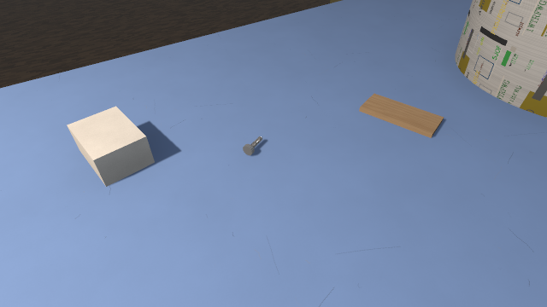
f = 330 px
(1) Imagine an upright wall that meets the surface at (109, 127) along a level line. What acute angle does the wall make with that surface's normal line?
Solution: 0 degrees
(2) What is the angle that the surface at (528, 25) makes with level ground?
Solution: 89 degrees
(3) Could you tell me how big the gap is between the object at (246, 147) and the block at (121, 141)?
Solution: 2.9 inches
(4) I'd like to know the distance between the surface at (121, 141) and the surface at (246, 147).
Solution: 3.7 inches
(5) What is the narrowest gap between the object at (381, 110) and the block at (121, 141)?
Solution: 7.7 inches
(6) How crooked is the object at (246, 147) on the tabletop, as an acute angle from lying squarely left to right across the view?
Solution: 58 degrees
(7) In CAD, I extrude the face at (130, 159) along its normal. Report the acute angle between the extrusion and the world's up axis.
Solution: 90 degrees
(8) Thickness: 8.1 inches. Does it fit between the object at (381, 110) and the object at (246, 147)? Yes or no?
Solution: no
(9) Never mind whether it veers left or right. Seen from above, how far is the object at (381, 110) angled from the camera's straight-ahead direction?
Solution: 52 degrees
